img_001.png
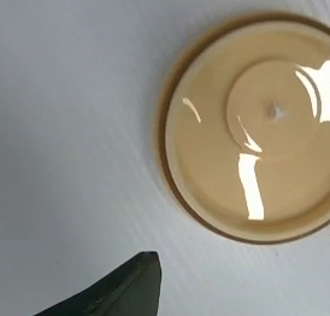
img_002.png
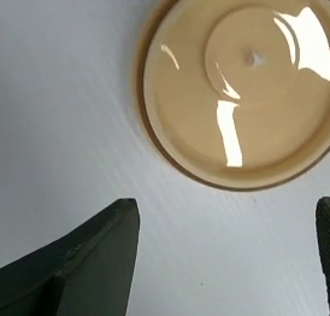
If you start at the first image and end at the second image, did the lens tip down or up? down
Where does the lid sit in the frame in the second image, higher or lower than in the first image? higher
